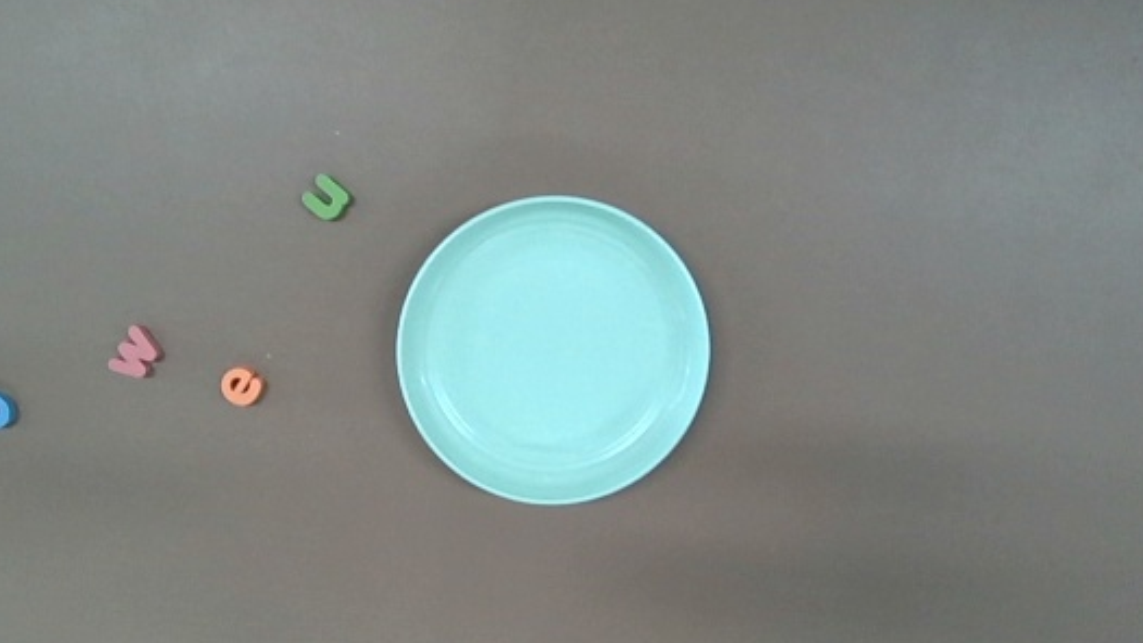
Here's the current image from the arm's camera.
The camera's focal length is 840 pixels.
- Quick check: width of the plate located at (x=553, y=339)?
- 7.8 inches
